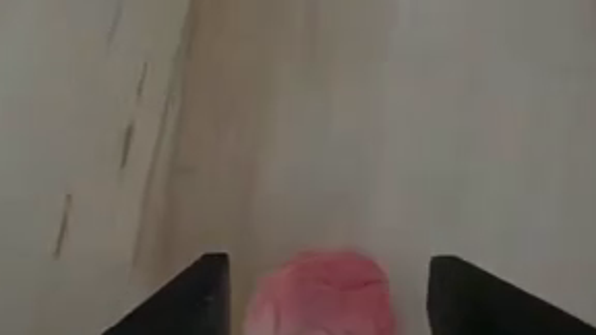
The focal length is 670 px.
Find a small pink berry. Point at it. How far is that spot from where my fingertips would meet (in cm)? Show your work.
Where the fingertips would meet: pixel (331, 293), depth ≈ 11.0 cm
Small pink berry: pixel (319, 321), depth ≈ 13.1 cm
Forward = object depth - fingertip depth = 13.1 - 11.0 = 2.1 cm
Right of the fingertips ≈ 0.0 cm
Down from the fingertips ≈ 0.9 cm
Total distance = sqrt(forward^2 + right^2 + down^2) = sqrt(2.1^2 + 0.0^2 + 0.9^2) = 2.3 cm
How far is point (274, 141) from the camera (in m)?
0.152
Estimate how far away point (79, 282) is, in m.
0.145
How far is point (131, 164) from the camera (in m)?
0.149
